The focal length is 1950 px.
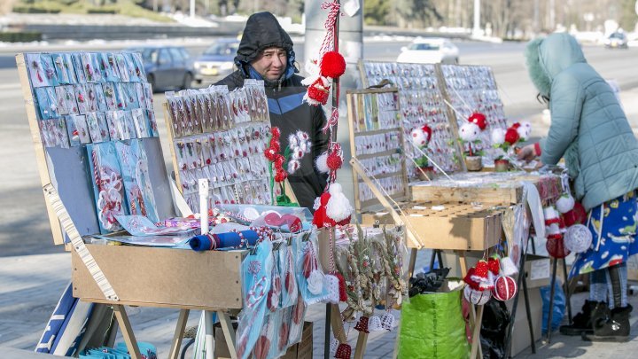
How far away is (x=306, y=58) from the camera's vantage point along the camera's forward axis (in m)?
14.2

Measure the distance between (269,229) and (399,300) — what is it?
1638 mm

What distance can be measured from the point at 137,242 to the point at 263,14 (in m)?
3.05

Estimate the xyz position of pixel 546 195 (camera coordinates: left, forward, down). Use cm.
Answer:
(-146, 1259, 10)

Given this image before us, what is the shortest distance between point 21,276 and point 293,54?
6611mm

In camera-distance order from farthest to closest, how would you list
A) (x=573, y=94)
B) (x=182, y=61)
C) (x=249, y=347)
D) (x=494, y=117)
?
(x=182, y=61)
(x=494, y=117)
(x=573, y=94)
(x=249, y=347)

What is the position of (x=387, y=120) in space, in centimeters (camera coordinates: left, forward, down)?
(-42, 1185, -35)

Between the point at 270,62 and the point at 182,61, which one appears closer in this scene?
the point at 270,62

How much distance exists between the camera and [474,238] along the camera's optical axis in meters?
10.5

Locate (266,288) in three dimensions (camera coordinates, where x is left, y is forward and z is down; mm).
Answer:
(195, 7232, 403)

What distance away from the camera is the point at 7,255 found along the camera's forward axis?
18.4 metres

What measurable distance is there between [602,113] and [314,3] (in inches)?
94.3

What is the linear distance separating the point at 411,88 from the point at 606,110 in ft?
4.93

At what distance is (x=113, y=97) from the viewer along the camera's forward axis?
27.2 ft

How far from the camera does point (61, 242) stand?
25.0ft

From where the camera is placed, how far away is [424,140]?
1297 cm

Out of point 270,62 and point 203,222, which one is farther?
point 270,62

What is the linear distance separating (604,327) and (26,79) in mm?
6482

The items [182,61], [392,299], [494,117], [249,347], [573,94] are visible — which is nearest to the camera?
[249,347]

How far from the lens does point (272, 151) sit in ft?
30.9

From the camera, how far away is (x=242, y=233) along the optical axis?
23.7ft

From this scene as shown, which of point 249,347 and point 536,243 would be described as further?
point 536,243

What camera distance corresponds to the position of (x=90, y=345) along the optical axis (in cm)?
833
